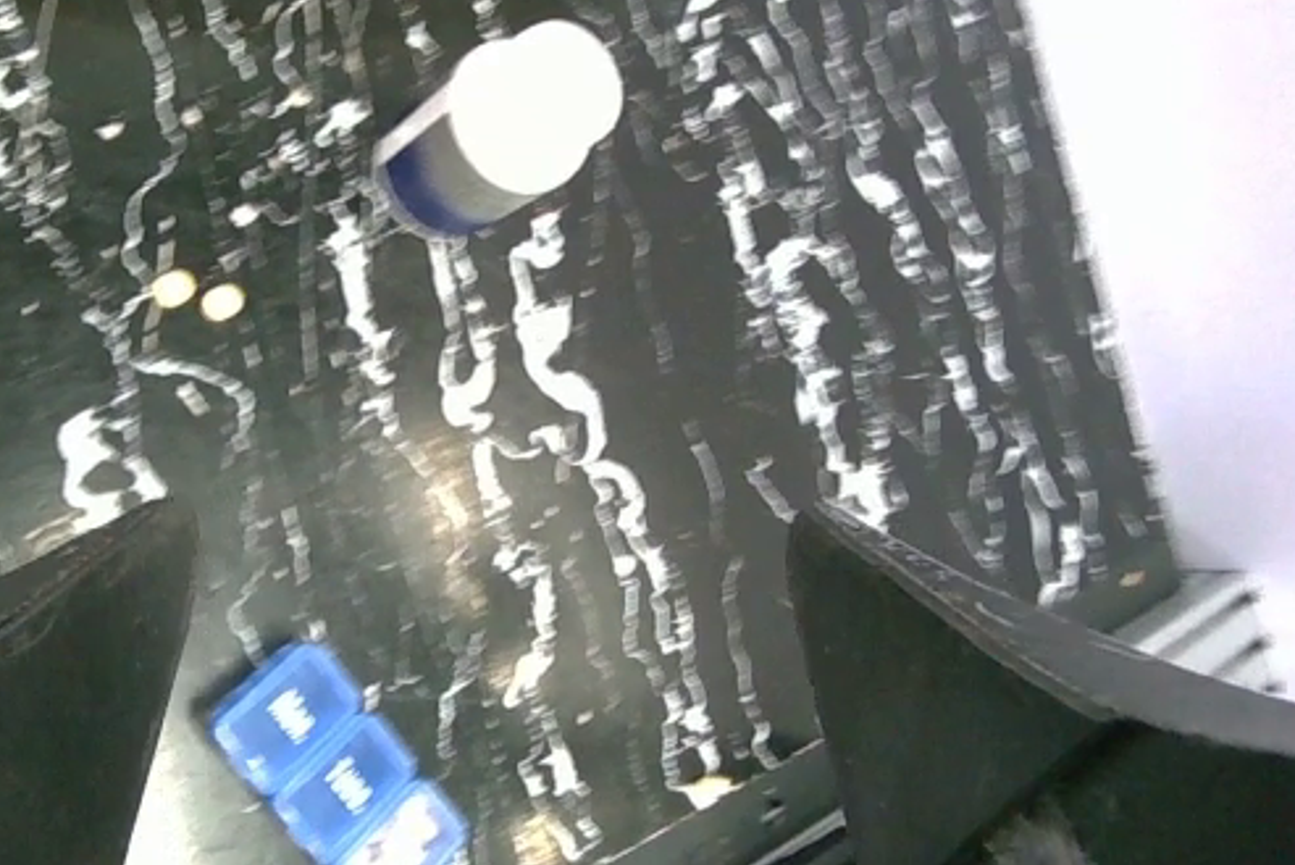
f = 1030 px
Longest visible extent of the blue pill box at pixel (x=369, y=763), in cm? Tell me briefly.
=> Lengthwise, the blue pill box at pixel (x=369, y=763) comes in at around 4.1 cm.
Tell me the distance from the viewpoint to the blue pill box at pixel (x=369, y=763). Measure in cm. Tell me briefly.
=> Looking through the camera, the blue pill box at pixel (x=369, y=763) is about 31.3 cm away.
